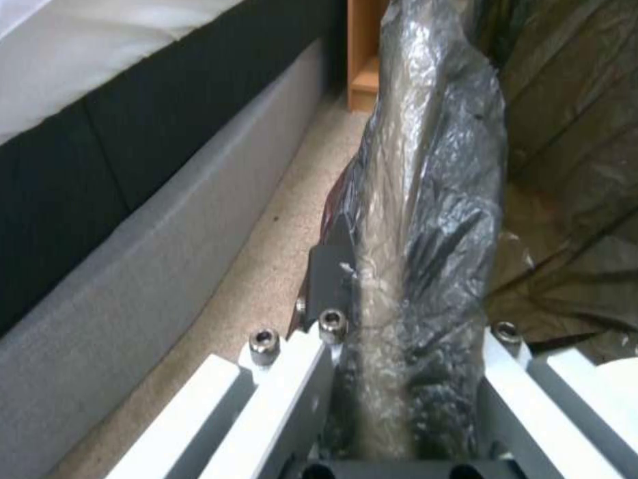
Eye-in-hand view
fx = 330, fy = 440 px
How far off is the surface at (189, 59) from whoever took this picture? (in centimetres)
46 centimetres
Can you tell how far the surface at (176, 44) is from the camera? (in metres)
0.44 metres
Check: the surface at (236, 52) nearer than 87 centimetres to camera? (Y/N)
Y
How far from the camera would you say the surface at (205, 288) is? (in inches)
23 inches
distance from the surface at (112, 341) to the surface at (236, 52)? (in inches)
15 inches
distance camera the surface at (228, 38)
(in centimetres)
52 centimetres
